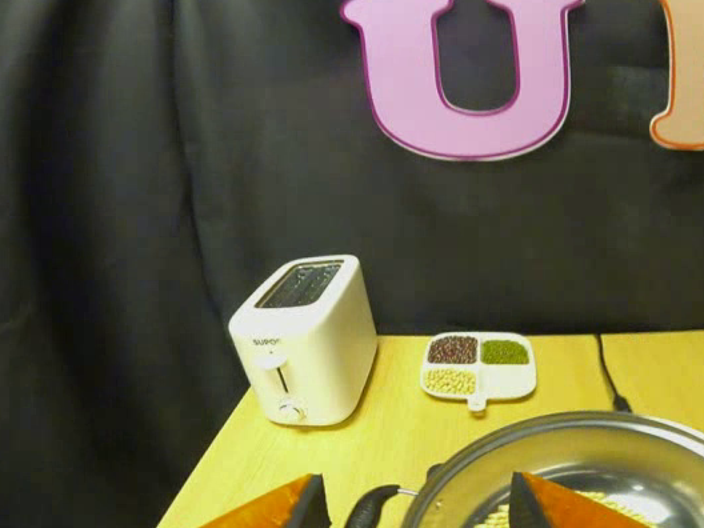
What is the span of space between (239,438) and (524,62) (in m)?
0.57

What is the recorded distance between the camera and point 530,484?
108 millimetres

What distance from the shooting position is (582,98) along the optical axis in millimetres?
399

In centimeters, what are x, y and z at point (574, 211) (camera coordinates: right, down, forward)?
(27.1, -7.9, 47.2)

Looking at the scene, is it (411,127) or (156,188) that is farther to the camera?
(156,188)

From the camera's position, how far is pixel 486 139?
454 mm

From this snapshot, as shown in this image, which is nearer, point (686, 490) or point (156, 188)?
point (686, 490)

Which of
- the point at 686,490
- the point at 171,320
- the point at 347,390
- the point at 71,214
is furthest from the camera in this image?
the point at 171,320

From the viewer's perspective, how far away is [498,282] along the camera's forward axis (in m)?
0.54

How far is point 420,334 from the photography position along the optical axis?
1.982 feet

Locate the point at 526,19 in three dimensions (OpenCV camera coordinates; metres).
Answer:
(0.175, -0.313, 0.368)

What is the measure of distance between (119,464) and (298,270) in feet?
1.58

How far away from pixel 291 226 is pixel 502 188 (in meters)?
0.28

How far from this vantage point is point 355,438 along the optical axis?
1.309 ft

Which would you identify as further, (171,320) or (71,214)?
(171,320)

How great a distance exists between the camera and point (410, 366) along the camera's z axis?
50.6cm

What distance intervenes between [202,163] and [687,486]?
2.258ft

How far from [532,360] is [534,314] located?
0.13 metres

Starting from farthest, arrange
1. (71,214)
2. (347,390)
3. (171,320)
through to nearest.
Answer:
(171,320), (71,214), (347,390)

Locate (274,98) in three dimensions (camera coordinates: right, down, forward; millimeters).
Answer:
(-106, -243, 508)

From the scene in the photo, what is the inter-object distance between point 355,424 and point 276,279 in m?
0.21

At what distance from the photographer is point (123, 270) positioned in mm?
585

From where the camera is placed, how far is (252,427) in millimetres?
442
